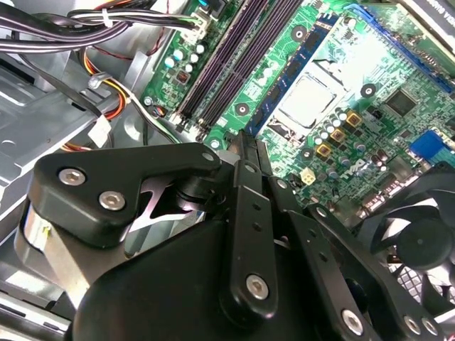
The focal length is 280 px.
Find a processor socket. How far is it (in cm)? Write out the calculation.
Position in the image: (308, 99)
Endpoints: (283, 135), (331, 73)
Apparent size = √((331 - 283)² + (135 - 73)²) = 78 px
Real size ≈ 6.5 cm
Distance = focal length × real size / apparent size = 280 × 6.5 / 78 = 23.3 cm
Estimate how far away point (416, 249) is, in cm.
18.5
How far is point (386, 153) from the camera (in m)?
0.261
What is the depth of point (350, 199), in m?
0.291
